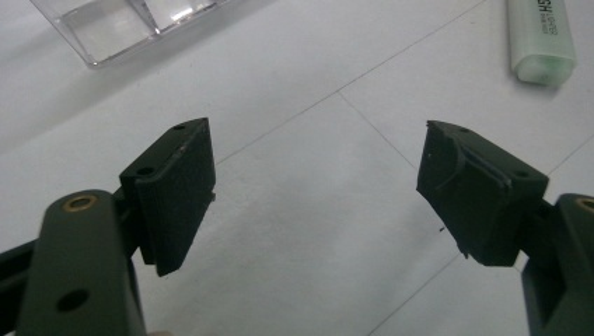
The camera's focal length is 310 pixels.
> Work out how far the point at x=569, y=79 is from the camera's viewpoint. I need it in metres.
0.155 m
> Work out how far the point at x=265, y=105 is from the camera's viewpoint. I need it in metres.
0.156 m
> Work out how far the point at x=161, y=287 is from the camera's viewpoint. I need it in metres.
0.118 m
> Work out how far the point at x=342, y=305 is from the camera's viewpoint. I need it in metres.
0.114 m
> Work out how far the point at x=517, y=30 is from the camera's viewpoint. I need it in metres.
0.157 m
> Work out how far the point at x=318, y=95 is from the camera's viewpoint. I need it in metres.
0.158 m
